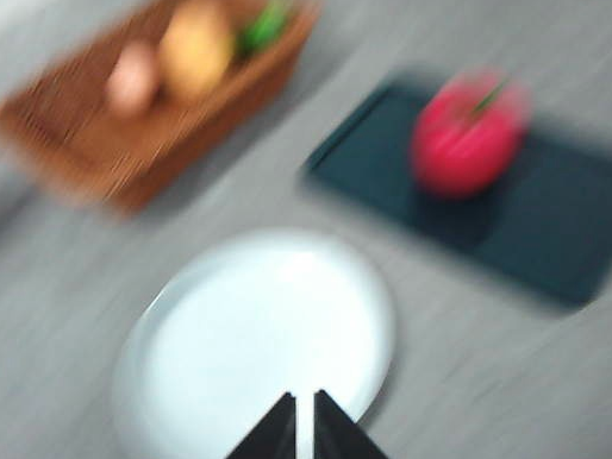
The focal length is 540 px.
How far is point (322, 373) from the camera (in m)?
0.375
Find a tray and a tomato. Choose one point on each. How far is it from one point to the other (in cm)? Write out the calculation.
Tray: pixel (556, 222), depth ≈ 42.3 cm
Tomato: pixel (464, 133), depth ≈ 40.4 cm
Offset in the image plane ≈ 10.1 cm
Depth offset = 42.3 - 40.4 = 1.9 cm
Straight-line distance = √(offset in the image plane² + depth offset²) = √(10.1² + 1.9²) = 10.3 cm
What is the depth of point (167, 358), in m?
0.398
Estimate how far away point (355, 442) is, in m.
0.095
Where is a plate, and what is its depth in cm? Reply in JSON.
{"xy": [257, 340], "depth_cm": 39.8}
